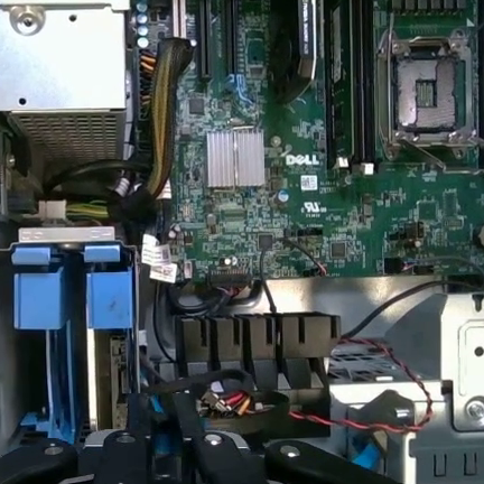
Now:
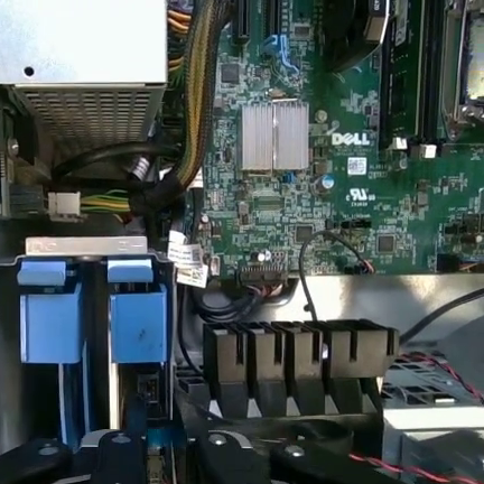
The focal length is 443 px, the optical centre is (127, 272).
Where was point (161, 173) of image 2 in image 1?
[136, 186]
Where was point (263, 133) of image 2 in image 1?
[226, 156]
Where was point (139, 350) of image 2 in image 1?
[110, 317]
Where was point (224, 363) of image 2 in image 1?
[190, 345]
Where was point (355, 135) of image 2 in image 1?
[306, 156]
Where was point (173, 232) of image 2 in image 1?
[146, 235]
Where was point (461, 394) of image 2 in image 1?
[400, 375]
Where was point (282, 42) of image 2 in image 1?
[239, 80]
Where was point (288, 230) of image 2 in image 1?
[251, 238]
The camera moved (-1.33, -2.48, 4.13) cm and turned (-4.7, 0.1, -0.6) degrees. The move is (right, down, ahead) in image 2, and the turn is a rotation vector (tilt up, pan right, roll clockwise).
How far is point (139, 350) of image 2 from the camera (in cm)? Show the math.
Same point in image 1: (110, 317)
Lens distortion: small
Corrected for the turn = (110, 317) rotated by (4.7, -0.1, 0.6) degrees = (109, 280)
Shift in y = 280 - 350 = -70 px
Pixels from centre = 280 - 272 = 8 px
Depth = (focal length * move down - pixels from centre * move ahead) / shift = (443 * (-2.48) - 8 * 4.13) / (-70) = (-1098.64 - 33.04) / (-70) = -1131.68 / (-70) = 16.2 cm
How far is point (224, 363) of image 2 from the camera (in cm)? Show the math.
Same point in image 1: (190, 345)
Lens distortion: small
Corrected for the turn = (190, 345) rotated by (4.7, -0.1, 0.6) degrees = (188, 309)
Shift in y = 309 - 363 = -54 px
Pixels from centre = 309 - 272 = 37 px
Depth = (focal length * move down - pixels from centre * move ahead) / shift = (443 * (-2.48) - 37 * 4.13) / (-54) = (-1098.64 - 152.81) / (-54) = -1251.45 / (-54) = 23.2 cm
